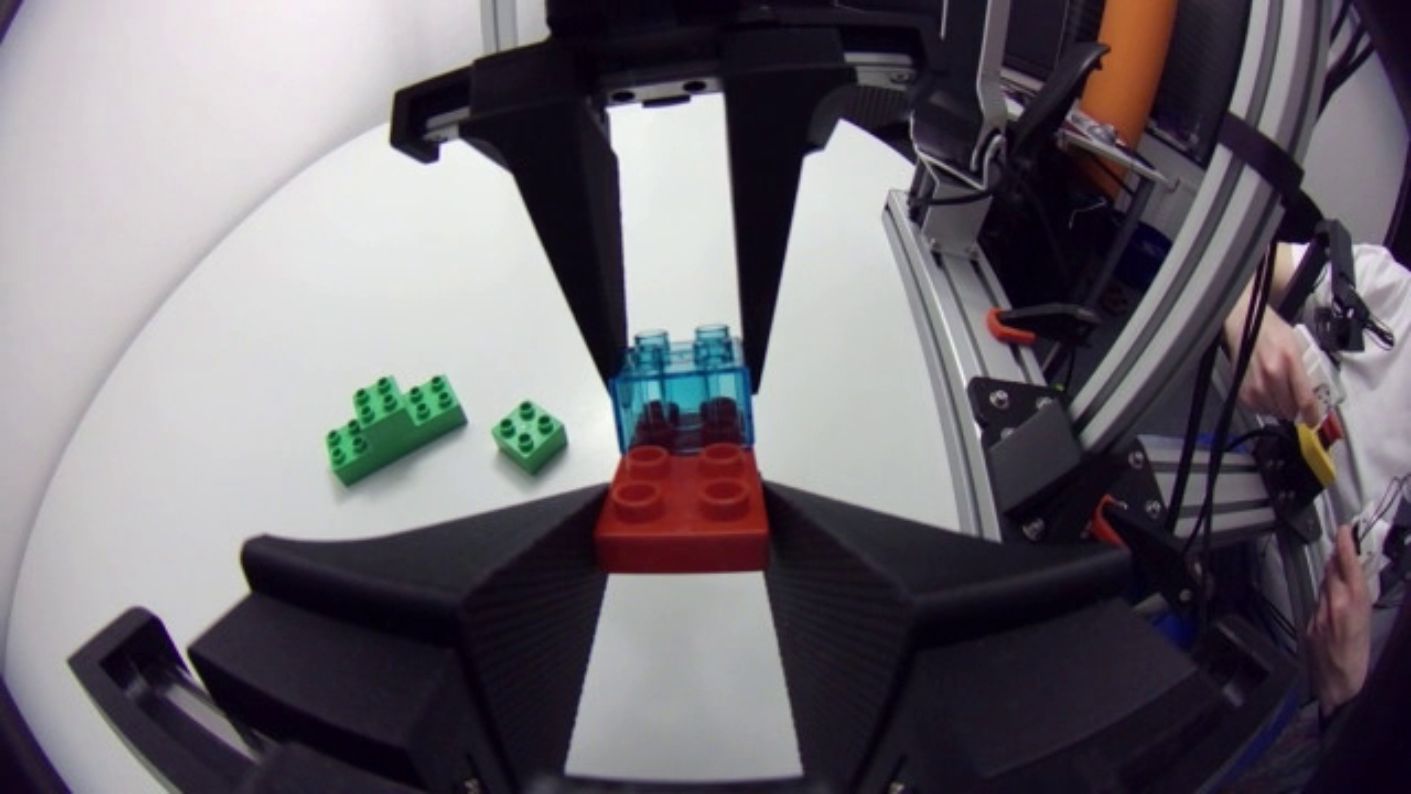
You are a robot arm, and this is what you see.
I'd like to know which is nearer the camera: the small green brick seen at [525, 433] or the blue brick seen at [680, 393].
The blue brick
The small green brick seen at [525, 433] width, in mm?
37 millimeters
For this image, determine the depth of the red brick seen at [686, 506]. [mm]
93 millimeters
